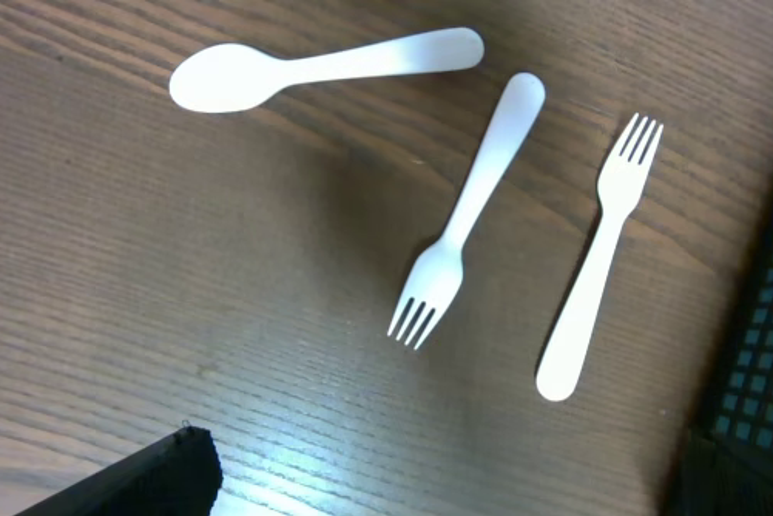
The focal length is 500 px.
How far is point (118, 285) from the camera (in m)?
0.238
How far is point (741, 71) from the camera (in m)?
0.300
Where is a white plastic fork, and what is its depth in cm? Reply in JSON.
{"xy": [631, 155], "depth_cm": 28.4}
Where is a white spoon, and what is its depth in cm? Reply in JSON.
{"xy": [227, 79], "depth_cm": 24.8}
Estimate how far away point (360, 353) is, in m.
0.256
